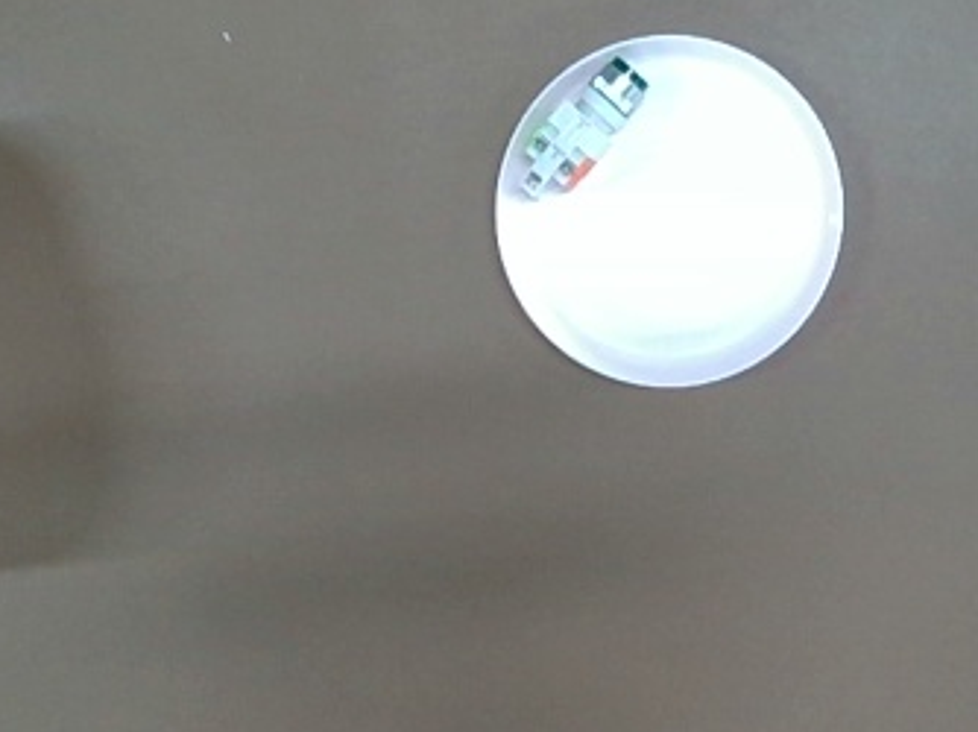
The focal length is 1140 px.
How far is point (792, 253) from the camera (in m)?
0.610
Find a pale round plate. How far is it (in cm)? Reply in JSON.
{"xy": [669, 270], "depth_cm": 61.8}
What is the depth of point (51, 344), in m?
0.648
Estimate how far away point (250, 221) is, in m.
0.629
